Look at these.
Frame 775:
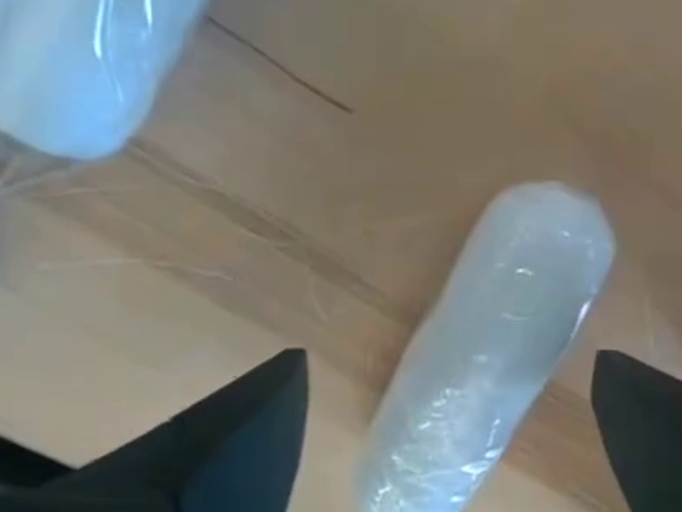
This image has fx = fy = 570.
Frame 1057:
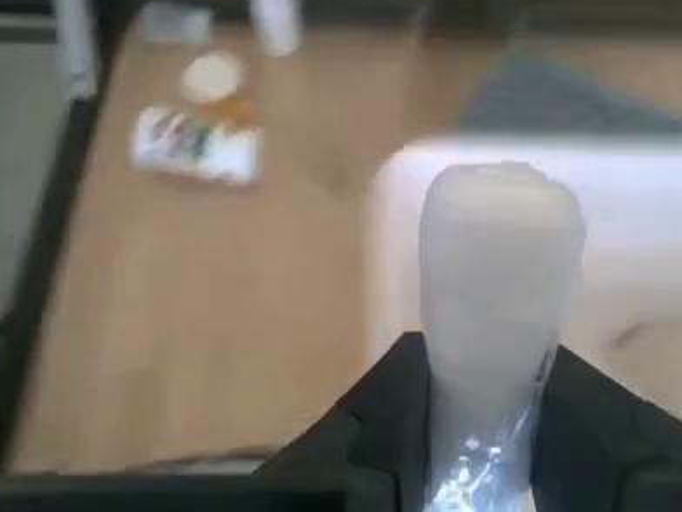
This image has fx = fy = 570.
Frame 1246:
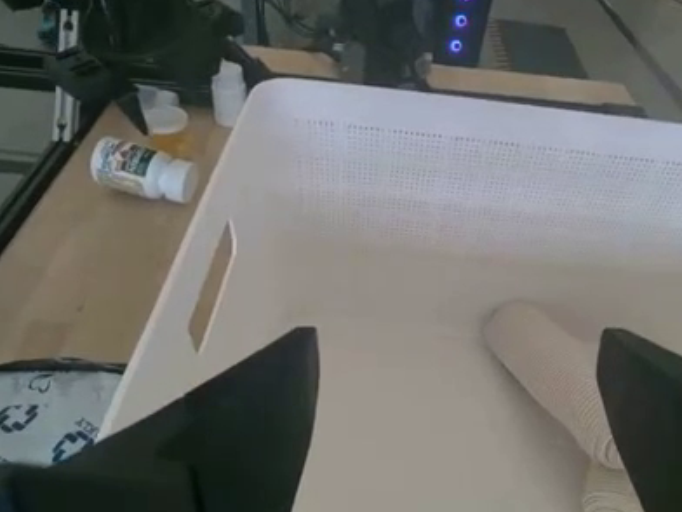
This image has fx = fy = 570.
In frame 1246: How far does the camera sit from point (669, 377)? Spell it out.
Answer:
eight centimetres
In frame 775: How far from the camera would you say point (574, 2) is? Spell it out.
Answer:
nine centimetres
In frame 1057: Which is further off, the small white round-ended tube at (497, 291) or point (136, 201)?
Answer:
point (136, 201)
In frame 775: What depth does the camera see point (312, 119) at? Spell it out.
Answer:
eleven centimetres
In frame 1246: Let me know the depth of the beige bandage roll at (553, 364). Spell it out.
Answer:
forty-four centimetres
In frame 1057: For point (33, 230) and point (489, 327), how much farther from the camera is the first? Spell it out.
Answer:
thirty-nine centimetres
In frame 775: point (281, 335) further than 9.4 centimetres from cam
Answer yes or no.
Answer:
yes
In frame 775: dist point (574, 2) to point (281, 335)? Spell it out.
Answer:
nine centimetres
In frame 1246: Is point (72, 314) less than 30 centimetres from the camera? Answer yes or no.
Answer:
no
